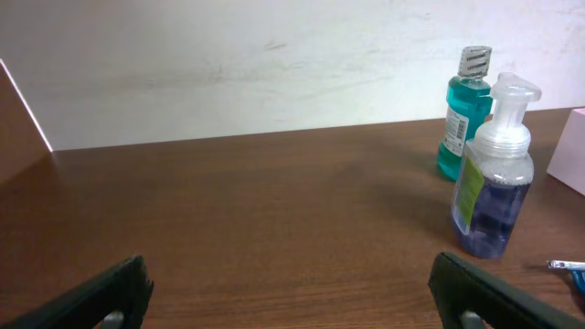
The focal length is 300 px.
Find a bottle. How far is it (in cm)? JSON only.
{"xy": [496, 174], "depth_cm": 26.3}
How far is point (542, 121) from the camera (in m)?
0.566
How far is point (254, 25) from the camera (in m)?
0.529
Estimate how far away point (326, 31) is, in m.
0.535
